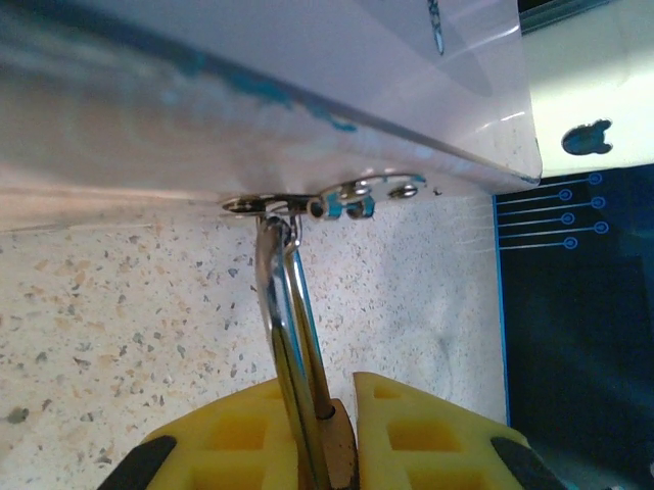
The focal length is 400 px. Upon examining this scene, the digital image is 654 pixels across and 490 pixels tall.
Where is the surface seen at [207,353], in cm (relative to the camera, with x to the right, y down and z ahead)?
(-3.9, 3.5, 12.9)

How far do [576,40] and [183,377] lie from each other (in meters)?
0.432

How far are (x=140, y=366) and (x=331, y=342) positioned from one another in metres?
0.097

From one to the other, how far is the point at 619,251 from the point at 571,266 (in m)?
0.061

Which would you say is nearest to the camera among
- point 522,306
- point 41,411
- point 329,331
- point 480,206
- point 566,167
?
point 41,411

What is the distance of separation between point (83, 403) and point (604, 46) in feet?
1.456

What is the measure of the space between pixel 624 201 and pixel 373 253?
49.7cm

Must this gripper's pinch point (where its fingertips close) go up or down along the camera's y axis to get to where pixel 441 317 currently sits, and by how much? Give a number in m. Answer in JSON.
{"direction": "down", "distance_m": 0.027}

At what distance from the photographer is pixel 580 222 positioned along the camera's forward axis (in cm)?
56.8

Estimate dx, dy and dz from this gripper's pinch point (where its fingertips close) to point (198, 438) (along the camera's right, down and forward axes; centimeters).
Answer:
(-2.2, -0.3, -3.0)

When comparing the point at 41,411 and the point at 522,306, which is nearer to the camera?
the point at 41,411

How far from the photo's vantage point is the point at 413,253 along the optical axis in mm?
290

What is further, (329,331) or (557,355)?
(557,355)

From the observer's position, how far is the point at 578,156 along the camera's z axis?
0.393m

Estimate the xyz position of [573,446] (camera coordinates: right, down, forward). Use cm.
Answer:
(32.7, 26.8, 52.1)

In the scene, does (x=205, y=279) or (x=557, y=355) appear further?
(x=557, y=355)

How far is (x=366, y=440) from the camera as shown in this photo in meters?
0.062

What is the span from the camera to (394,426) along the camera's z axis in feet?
0.224

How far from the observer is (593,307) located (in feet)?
1.770

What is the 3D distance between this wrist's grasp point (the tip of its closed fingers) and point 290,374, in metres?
0.034

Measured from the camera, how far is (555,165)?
411mm

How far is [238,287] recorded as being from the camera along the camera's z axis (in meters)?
0.143

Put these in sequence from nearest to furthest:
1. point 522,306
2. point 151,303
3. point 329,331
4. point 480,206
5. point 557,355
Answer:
1. point 151,303
2. point 329,331
3. point 480,206
4. point 557,355
5. point 522,306

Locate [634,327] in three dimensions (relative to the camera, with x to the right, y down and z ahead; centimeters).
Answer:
(39.9, 10.8, 51.1)

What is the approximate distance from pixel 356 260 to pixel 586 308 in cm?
48.1

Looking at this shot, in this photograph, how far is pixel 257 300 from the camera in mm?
150

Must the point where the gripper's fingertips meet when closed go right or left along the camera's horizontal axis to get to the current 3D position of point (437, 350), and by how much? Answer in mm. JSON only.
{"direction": "right", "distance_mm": 87}
